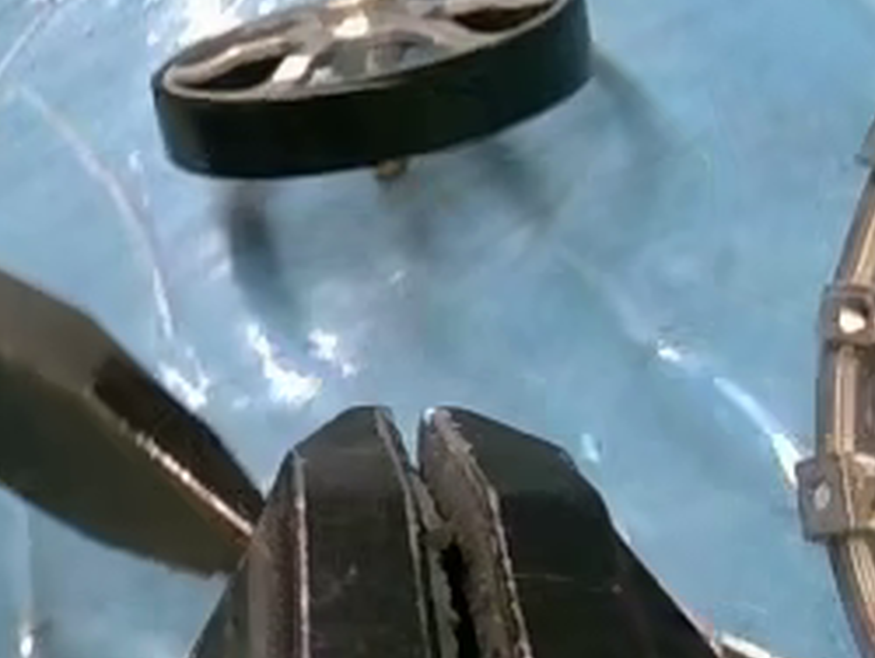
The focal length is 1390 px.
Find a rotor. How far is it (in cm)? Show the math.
Position in the image: (369, 71)
Edges: (158, 124), (591, 24)
Size in the image = sqrt((591 - 158)^2 + (124 - 24)^2) = 444 px
Physical size: about 8.1 cm
Distance = focal length * physical size / size in the image = 1390 * 8.1 / 444 = 25.4 cm
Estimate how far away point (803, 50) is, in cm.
25.3
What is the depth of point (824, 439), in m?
0.132
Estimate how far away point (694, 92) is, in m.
0.255
